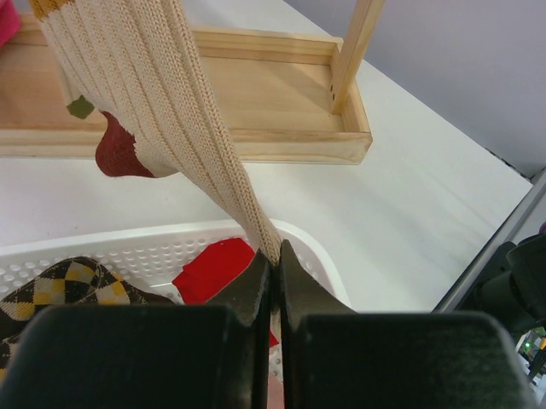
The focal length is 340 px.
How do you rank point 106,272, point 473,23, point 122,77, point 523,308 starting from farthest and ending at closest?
point 473,23 > point 523,308 > point 106,272 > point 122,77

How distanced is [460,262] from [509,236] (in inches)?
3.87

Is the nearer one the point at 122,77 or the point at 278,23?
the point at 122,77

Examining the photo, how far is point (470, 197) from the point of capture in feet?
1.619

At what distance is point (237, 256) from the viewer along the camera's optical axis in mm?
322

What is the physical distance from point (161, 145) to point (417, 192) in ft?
1.452

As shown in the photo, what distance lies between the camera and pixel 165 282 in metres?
0.362

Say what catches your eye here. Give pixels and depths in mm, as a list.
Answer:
- argyle sock (77, 281): 313 mm
- red sock (217, 268): 322 mm

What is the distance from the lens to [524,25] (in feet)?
1.575

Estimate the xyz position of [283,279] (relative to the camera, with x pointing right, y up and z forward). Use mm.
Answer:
(2, -22, 100)

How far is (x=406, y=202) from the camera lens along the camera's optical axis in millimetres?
472

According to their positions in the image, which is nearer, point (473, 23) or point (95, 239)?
point (95, 239)

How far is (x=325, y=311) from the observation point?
7.5 centimetres

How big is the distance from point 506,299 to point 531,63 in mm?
373

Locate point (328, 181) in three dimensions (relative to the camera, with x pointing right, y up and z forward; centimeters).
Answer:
(7.0, 3.4, 47.1)

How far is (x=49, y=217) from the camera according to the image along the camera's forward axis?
1.275ft

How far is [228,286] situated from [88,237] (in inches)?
9.92

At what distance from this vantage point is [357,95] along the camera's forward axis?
49.2 centimetres
